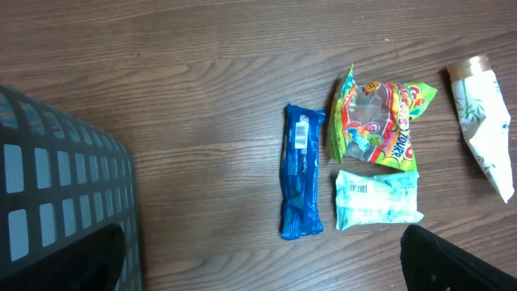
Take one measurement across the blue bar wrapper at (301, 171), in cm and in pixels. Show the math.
Real span ≈ 17.7 cm
Edges: (300, 235), (303, 109)
Apparent span = √((303 - 300)² + (235 - 109)²) = 126 px
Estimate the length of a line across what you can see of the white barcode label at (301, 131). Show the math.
Real span ≈ 3.6 cm
Edges: (300, 148), (302, 122)
Apparent span = √((302 - 300)² + (148 - 122)²) = 26 px
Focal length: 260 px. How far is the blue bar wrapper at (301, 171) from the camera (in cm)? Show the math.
Depth = focal length · real span / apparent span = 260 · 17.7 / 126 = 36.5 cm
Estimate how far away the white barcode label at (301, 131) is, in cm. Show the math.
Depth = focal length · real span / apparent span = 260 · 3.6 / 26 = 36.0 cm
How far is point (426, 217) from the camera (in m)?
0.396
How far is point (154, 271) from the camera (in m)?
0.369
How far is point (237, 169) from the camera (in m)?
0.384
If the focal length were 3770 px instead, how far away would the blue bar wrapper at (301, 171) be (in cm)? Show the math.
Depth = focal length · real span / apparent span = 3770 · 17.7 / 126 = 529.6 cm
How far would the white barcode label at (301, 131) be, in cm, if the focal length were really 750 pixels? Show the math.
Depth = focal length · real span / apparent span = 750 · 3.6 / 26 = 103.8 cm
